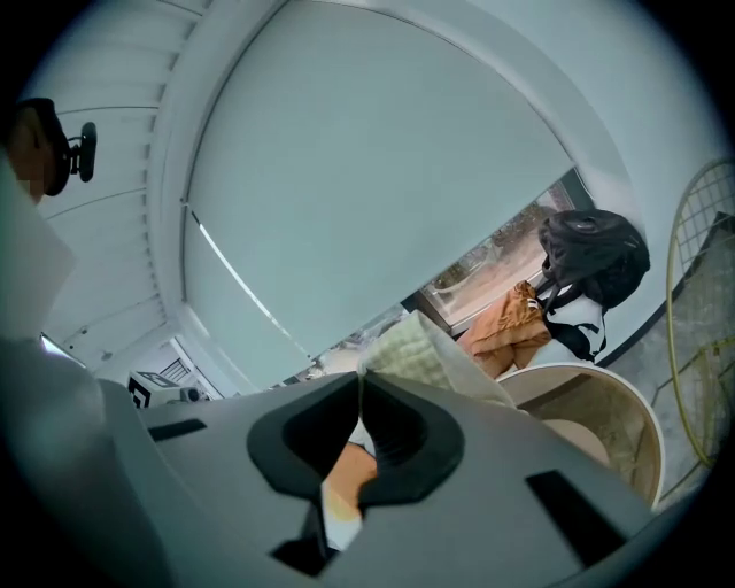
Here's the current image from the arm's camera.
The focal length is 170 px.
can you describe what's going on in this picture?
it's a fisheye view from a gripper in a white-walled room, with a big pale blind pulled most of the way down over a window. there's a bag and some orange-brown fabric by the window, and a round basket or bin plus a wire rack off to the right.
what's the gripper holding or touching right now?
a pale checked cloth, it seems
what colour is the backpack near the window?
the backpack is black.
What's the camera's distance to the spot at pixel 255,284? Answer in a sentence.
The spot at pixel 255,284 has a depth from the camera of 1.092 metres.
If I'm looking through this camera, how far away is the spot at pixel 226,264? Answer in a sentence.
The distance between the camera and the spot at pixel 226,264 comes out to 1.142 metres.
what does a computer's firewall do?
blocks unwanted network traffic
